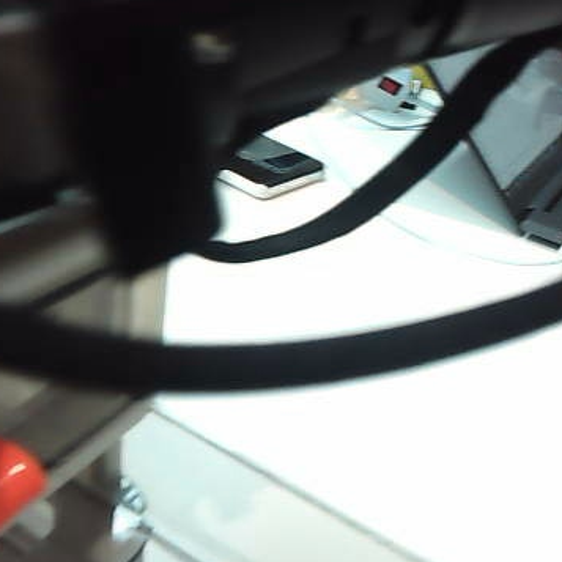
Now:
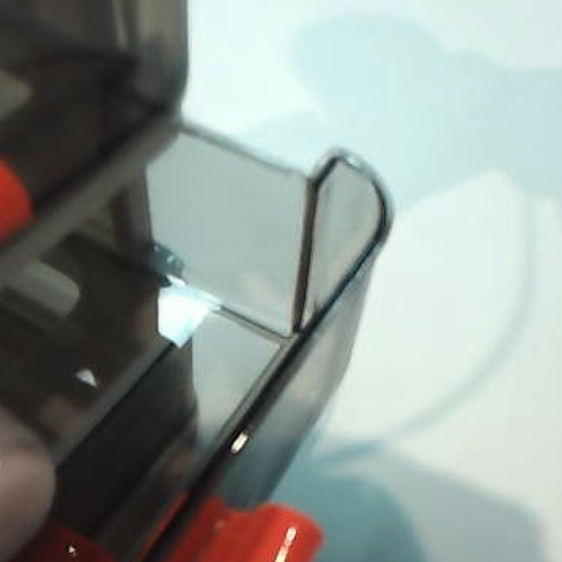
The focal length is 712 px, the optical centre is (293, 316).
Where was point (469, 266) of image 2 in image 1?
[392, 506]
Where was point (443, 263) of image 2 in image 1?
[369, 502]
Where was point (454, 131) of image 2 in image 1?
[387, 385]
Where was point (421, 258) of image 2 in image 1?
[350, 496]
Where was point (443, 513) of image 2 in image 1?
out of view
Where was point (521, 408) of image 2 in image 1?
out of view
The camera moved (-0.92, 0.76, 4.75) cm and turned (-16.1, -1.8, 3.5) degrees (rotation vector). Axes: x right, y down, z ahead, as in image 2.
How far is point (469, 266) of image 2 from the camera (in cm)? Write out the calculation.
In image 1: (392, 506)
Lens distortion: small
Corrected for the turn = (392, 506) rotated by (16.1, 1.8, -3.5) degrees = (417, 295)
Disparity in x = 417 − 469 = -52 px
Pixels from centre = 417 − 293 = 124 px
Depth = (focal length × move right − pixels from centre × move ahead) ÷ disparity = (712 × (-0.92) − 124 × 4.75) ÷ (-52) = (-655.04 − 589) ÷ (-52) = -1244.04 ÷ (-52) = 23.9 cm
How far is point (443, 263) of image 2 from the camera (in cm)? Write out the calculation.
In image 1: (369, 502)
Lens distortion: small
Corrected for the turn = (369, 502) rotated by (16.1, 1.8, -3.5) degrees = (394, 293)
Disparity in x = 394 − 443 = -49 px
Pixels from centre = 394 − 293 = 101 px
Depth = (focal length × move right − pixels from centre × move ahead) ÷ disparity = (712 × (-0.92) − 101 × 4.75) ÷ (-49) = (-655.04 − 479.75) ÷ (-49) = -1134.79 ÷ (-49) = 23.2 cm
